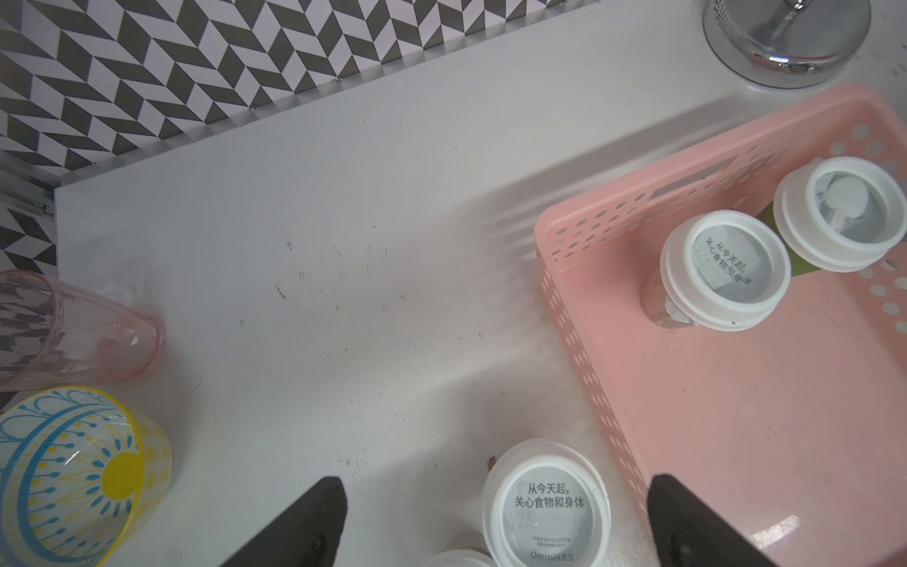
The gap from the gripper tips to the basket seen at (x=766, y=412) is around 10.8 inches.
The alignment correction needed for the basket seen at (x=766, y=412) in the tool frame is 9.0 inches to the right and 3.8 inches down.
